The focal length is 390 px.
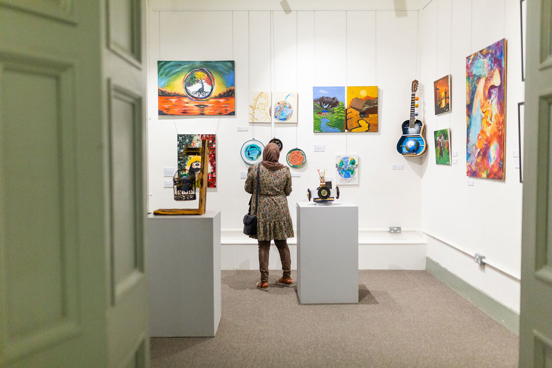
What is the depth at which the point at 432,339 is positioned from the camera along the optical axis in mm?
3201

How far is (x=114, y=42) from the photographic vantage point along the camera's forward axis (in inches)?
40.6

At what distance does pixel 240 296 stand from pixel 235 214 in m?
1.59

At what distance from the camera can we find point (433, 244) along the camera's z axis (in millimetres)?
5285

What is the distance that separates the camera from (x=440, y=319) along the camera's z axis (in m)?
3.65

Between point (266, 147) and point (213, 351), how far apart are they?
223 cm

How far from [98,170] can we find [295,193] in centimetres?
479

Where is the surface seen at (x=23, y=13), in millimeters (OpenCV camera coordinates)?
(-554, -375, 851)

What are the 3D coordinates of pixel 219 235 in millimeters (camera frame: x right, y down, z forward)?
(-524, 481, 3607)

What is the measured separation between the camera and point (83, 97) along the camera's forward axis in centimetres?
93

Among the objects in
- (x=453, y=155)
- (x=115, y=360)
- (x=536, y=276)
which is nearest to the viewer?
(x=115, y=360)

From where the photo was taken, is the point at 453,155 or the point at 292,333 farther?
the point at 453,155

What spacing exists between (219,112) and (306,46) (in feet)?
5.20

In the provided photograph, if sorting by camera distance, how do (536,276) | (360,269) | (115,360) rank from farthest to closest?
(360,269) > (536,276) > (115,360)

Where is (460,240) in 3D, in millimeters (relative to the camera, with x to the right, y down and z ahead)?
(2142, 652, 4512)

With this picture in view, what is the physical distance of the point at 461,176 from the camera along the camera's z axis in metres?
4.48

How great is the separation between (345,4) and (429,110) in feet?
6.39

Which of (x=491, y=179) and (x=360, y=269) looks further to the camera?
(x=360, y=269)

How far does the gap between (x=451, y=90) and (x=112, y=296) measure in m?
4.67

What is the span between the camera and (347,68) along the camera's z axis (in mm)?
5617

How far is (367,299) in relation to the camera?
4230 mm

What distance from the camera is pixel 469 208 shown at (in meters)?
4.29

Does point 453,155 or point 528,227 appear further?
point 453,155
